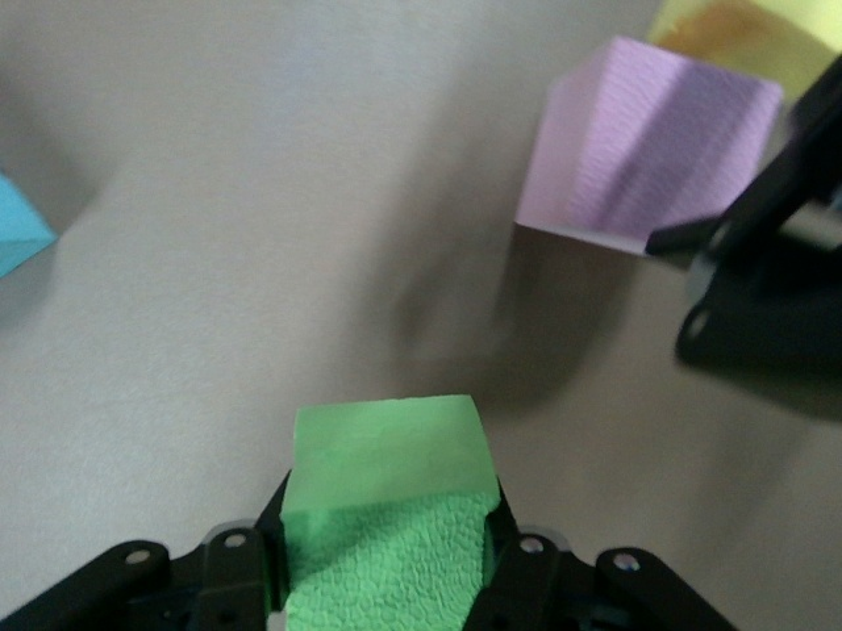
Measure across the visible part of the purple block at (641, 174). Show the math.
Real span ≈ 6.1 cm
Endpoints: (619, 249), (677, 55)
Span in the image = √((677 - 619)² + (249 - 55)²) = 202 px
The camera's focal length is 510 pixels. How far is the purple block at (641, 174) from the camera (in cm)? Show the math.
Depth = focal length · real span / span in the image = 510 · 6.1 / 202 = 15.4 cm
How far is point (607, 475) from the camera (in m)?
0.257
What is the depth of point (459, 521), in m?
0.132
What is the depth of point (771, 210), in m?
0.124
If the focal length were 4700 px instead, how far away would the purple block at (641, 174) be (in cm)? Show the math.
Depth = focal length · real span / span in the image = 4700 · 6.1 / 202 = 141.9 cm
